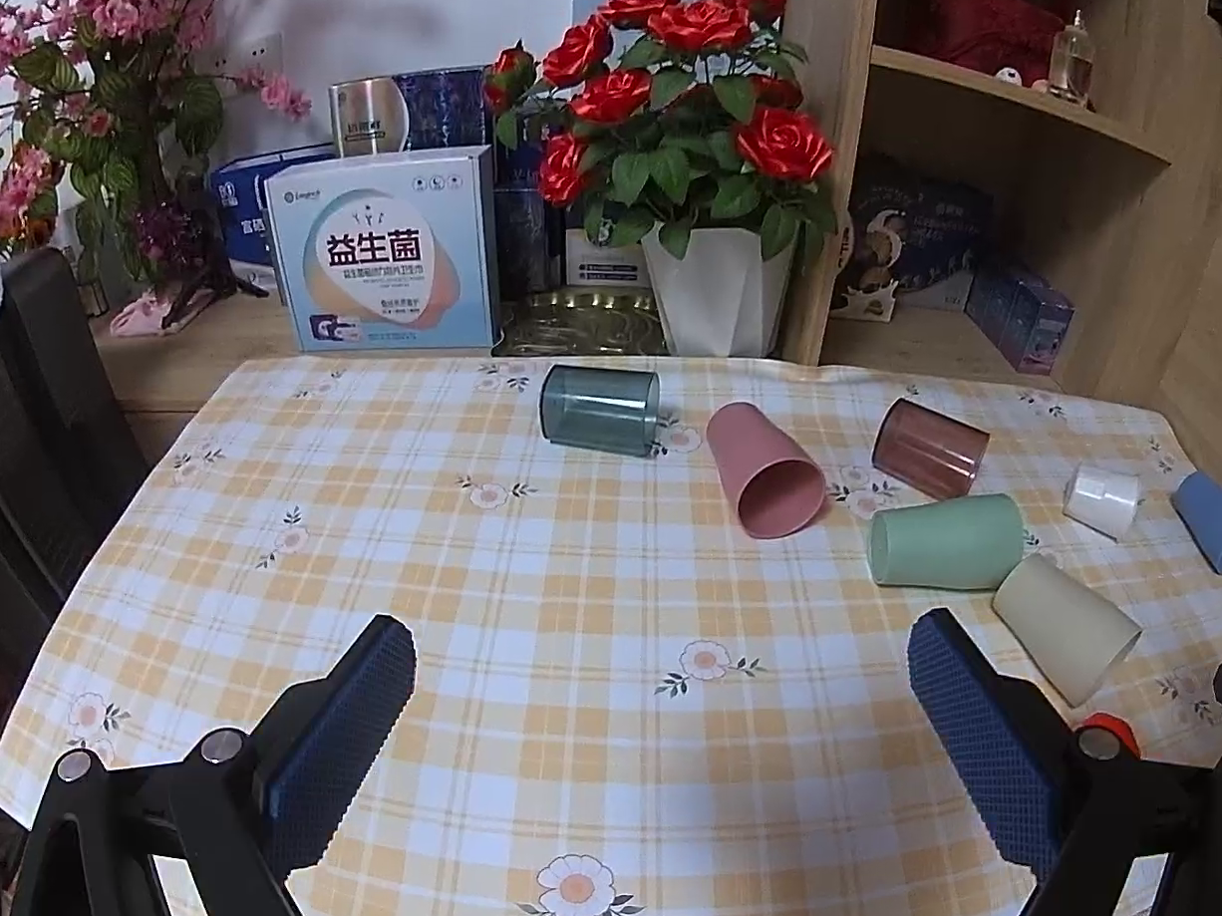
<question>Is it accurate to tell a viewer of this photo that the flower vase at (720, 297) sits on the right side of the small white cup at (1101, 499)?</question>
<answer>no</answer>
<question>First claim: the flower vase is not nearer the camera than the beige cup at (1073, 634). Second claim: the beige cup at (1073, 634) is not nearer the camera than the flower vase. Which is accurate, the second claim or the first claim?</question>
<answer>the first claim</answer>
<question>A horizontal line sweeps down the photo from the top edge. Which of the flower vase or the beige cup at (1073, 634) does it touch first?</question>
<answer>the flower vase</answer>
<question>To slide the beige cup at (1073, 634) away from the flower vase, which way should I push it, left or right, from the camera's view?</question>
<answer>right</answer>
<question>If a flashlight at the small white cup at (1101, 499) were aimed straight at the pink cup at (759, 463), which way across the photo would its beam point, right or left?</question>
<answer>left</answer>
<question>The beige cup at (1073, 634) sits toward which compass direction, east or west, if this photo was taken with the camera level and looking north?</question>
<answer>east</answer>
